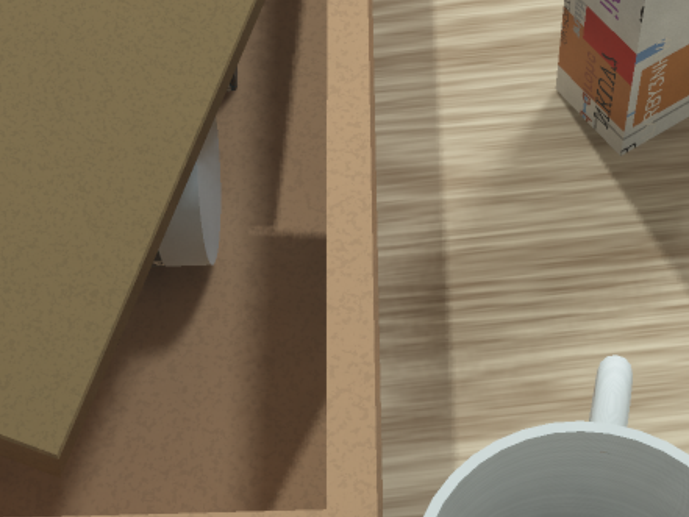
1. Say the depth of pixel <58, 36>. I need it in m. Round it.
The depth is 0.47 meters.
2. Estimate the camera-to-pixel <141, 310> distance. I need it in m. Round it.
About 0.53 meters.
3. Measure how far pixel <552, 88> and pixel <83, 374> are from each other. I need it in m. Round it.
Roughly 0.23 meters in a straight line.
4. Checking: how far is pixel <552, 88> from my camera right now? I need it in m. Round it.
I'd estimate 0.57 meters.
